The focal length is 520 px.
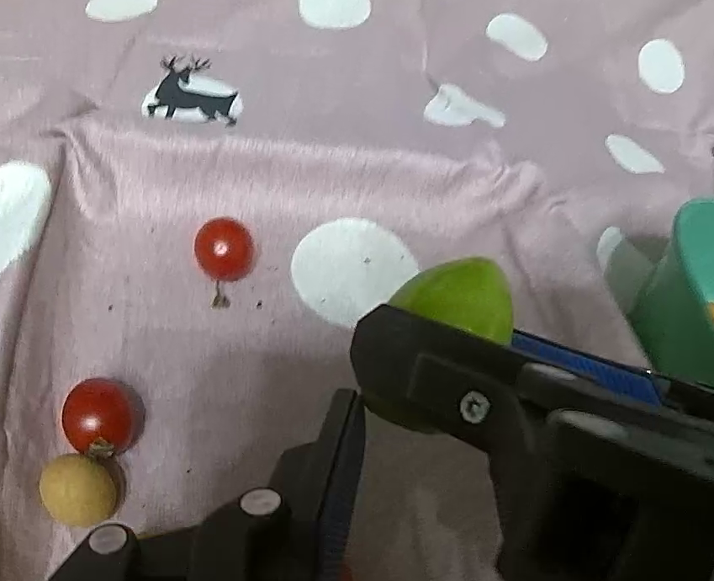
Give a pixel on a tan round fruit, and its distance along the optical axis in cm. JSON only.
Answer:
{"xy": [78, 490], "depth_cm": 13.7}

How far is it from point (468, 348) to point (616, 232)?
0.929 ft

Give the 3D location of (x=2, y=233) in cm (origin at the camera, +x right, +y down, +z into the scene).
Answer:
(-15.5, -2.2, 18.3)

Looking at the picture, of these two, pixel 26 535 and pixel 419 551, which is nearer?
pixel 26 535

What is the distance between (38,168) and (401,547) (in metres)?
0.221

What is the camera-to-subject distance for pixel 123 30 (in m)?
0.346

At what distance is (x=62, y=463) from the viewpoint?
0.463ft

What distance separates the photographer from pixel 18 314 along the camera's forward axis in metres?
0.164

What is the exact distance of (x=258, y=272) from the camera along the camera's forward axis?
0.240 meters

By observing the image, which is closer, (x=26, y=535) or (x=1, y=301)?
(x=26, y=535)

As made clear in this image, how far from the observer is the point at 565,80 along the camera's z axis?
46.1cm

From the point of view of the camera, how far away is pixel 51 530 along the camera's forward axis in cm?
13.8

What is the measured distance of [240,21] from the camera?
377 mm

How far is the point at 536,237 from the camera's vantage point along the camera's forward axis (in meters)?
0.264

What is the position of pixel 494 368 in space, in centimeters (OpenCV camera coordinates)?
(2.1, 1.2, 7.9)

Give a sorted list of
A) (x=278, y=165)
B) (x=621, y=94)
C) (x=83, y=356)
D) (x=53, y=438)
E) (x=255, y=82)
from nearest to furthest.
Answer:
1. (x=53, y=438)
2. (x=83, y=356)
3. (x=278, y=165)
4. (x=255, y=82)
5. (x=621, y=94)

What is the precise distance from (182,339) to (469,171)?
181mm

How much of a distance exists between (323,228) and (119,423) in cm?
14.8
